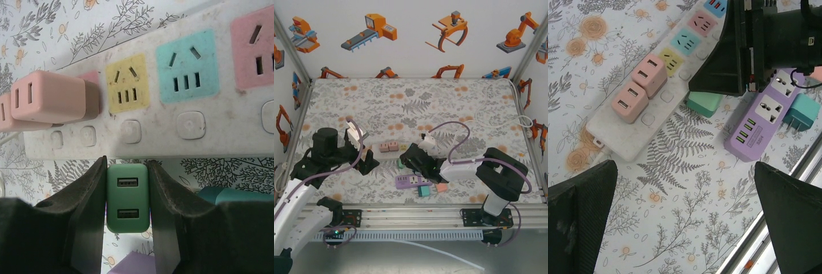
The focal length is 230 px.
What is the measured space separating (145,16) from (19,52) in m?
0.20

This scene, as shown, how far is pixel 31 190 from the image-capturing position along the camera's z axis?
0.965 feet

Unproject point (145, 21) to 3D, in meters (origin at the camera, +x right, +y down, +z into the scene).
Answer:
(0.007, -0.088, 0.169)

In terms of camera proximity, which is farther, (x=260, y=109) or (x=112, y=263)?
(x=112, y=263)

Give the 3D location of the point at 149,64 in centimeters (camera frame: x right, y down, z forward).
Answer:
(0.8, -4.4, 13.6)

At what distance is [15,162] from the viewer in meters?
0.31

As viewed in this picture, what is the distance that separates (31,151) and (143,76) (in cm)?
15.0

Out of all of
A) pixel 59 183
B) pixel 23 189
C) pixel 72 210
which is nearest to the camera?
pixel 72 210

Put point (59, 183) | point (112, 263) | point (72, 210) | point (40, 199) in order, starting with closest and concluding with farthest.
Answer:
point (72, 210)
point (112, 263)
point (59, 183)
point (40, 199)

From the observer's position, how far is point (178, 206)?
0.07m

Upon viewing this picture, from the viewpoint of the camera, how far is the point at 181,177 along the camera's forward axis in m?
0.16

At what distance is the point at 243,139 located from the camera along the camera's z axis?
4.27 inches

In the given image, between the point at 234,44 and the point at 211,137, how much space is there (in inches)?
1.82

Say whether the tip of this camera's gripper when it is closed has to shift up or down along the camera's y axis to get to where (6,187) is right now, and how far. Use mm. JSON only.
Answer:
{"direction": "down", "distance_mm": 59}

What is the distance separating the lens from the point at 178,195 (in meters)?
0.09

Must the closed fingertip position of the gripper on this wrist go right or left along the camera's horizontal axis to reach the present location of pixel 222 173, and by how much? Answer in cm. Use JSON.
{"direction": "right", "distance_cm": 6.1}

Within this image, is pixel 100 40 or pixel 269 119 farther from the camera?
pixel 100 40

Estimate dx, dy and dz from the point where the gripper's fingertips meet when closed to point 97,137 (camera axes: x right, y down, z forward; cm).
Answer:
(-2.4, -1.8, 1.9)

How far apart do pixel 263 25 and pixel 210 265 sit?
0.10 meters

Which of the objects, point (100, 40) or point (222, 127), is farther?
point (100, 40)

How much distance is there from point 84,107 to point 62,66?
111 mm

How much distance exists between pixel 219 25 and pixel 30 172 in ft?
0.90

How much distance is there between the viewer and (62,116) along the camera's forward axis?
0.14 metres

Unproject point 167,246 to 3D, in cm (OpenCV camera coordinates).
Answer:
(0.8, 2.8, 5.8)

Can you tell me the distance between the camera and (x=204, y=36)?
115 mm

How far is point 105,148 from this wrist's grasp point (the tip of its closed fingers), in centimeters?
2.4

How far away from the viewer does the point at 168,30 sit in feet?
0.41
